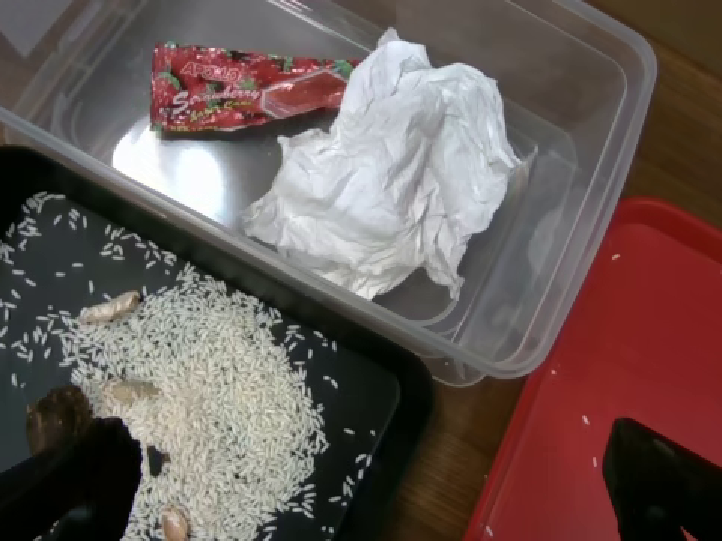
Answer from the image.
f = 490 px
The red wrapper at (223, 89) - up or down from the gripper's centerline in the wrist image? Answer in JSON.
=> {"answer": "up"}
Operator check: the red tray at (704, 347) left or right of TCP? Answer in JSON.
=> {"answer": "right"}
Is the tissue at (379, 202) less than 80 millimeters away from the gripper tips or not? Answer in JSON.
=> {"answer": false}
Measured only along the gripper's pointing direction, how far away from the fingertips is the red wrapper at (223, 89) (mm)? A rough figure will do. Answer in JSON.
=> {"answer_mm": 249}
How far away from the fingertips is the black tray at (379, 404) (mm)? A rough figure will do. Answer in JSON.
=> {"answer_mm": 196}
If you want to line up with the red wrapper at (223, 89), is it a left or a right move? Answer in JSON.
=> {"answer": "left"}
